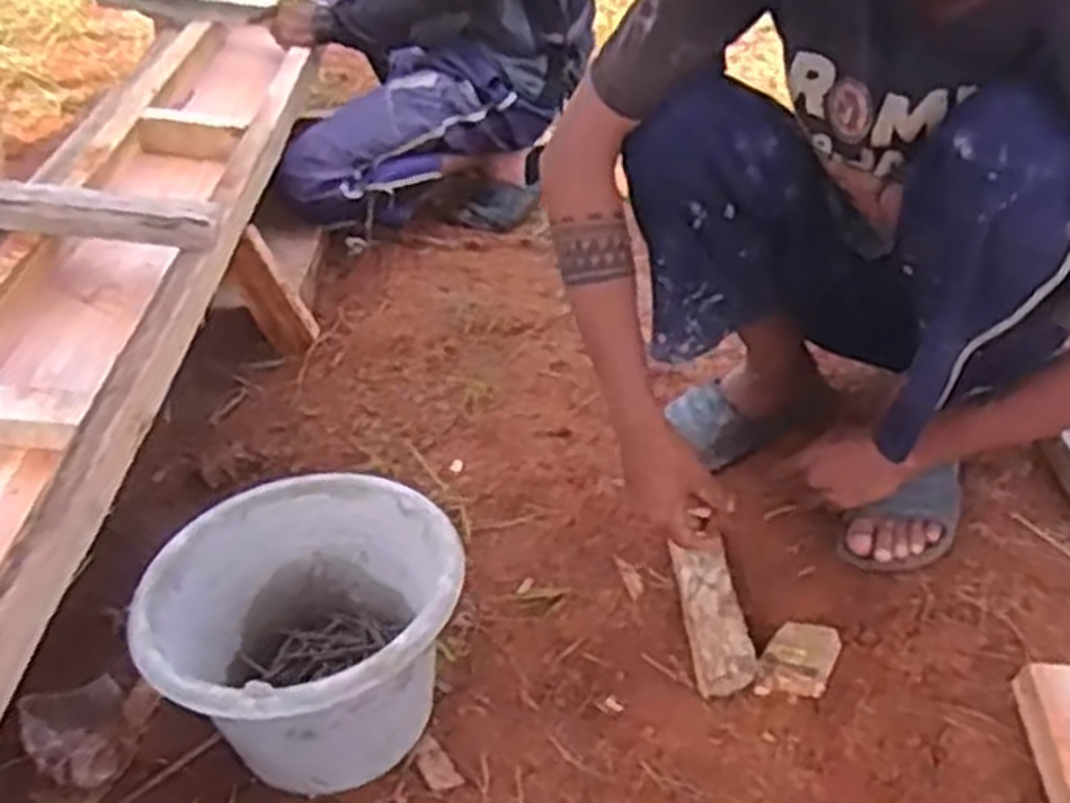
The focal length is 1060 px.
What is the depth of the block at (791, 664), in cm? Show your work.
Endpoints: (758, 660), (836, 660)
Actual span ≈ 7.6 cm
Span in pixels = 836 - 758 = 78 px
Distance = focal length · actual span / span in pixels = 1060 · 7.6 / 78 = 103.3 cm
